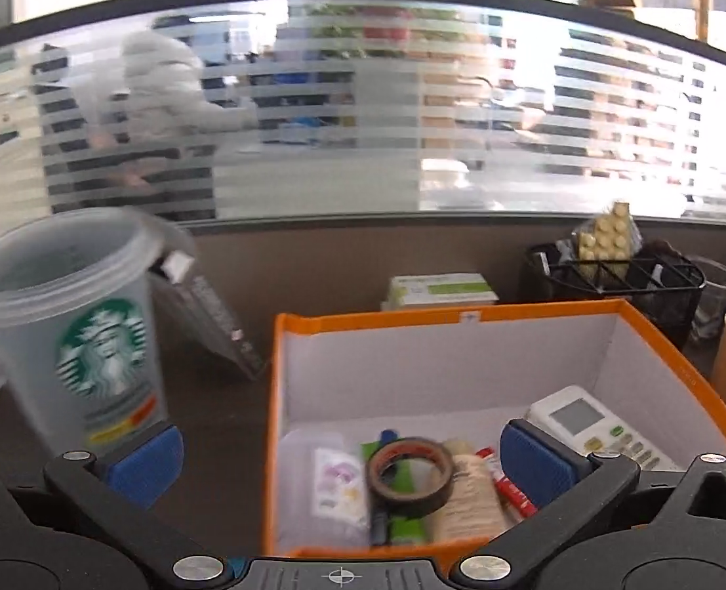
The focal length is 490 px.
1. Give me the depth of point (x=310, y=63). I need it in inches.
15.2 inches.
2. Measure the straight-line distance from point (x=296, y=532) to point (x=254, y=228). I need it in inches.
11.2 inches.
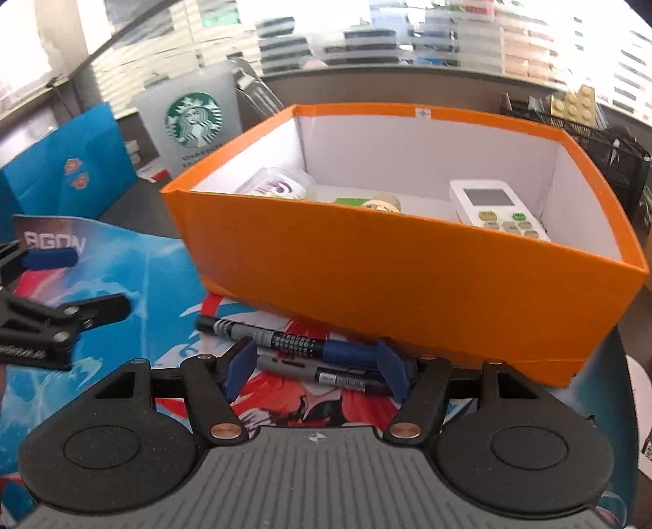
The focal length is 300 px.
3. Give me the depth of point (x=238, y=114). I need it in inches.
14.4 inches.
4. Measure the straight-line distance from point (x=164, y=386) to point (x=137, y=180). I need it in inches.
24.1 inches.
